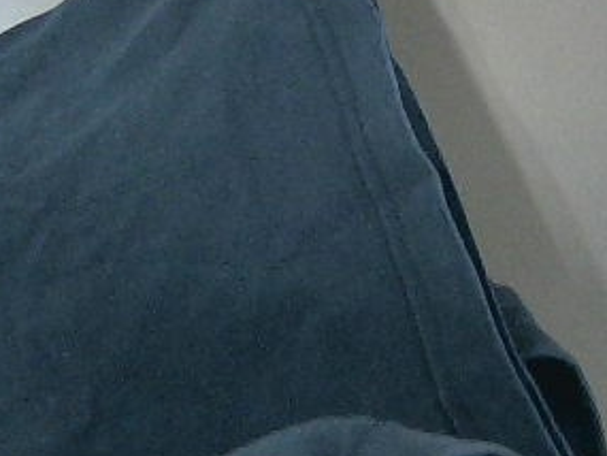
What's the distance to the surface at column 407, row 197 from the camera position? In cm, please. Digits only.
=> 28.5
What's the distance to the surface at column 603, row 350 from the camera position? In cm, please. Digits only.
=> 25.0
What's the distance to the surface at column 160, row 58 from the camera position? In cm, please. Digits only.
=> 33.7
What's the distance to the surface at column 71, row 241 from the camera position? In cm, please. Digits only.
=> 32.8
What's the distance to the surface at column 527, row 299 from the camera position? In cm, please. Digits only.
=> 26.1
